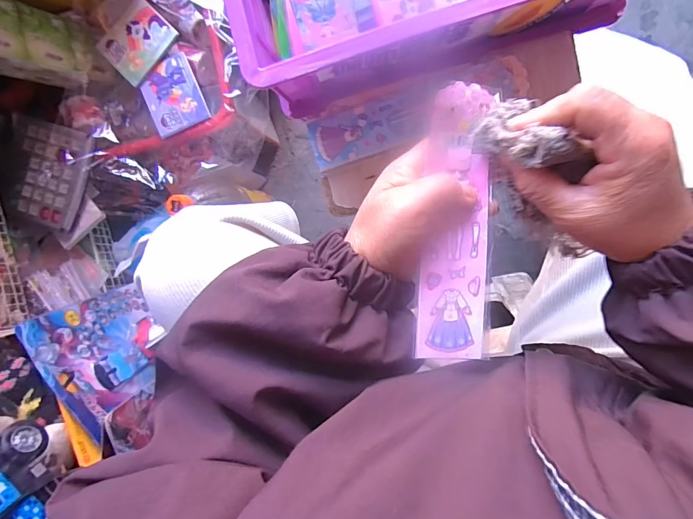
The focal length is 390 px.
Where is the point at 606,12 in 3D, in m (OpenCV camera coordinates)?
(0.208, -0.197, 0.313)

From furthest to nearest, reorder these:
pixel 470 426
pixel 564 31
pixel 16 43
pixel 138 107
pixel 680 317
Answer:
1. pixel 138 107
2. pixel 16 43
3. pixel 564 31
4. pixel 680 317
5. pixel 470 426

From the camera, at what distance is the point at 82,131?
20.49 inches

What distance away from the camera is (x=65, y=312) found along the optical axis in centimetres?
40.8

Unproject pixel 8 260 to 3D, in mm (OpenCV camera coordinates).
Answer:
(-405, 1, 470)

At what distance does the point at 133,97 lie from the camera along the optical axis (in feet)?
1.801

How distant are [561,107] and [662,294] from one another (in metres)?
0.123

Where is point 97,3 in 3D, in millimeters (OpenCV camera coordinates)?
(-311, -319, 489)

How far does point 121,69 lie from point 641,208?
577 mm

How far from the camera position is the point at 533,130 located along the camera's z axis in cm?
22.1

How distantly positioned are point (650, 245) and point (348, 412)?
196 mm

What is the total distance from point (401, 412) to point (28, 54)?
1.872ft

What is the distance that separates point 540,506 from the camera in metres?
0.156

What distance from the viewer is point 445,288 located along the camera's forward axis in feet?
0.851

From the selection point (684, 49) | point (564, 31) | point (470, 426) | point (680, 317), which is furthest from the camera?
point (684, 49)

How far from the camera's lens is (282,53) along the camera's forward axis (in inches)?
12.22

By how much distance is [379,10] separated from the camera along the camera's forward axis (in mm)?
301

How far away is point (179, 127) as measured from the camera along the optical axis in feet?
1.689

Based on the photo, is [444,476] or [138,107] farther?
[138,107]

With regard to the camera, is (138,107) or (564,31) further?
(138,107)

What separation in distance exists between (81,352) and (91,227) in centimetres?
21.7

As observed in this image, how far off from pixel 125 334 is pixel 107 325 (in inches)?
0.98

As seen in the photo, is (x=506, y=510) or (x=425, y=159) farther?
(x=425, y=159)
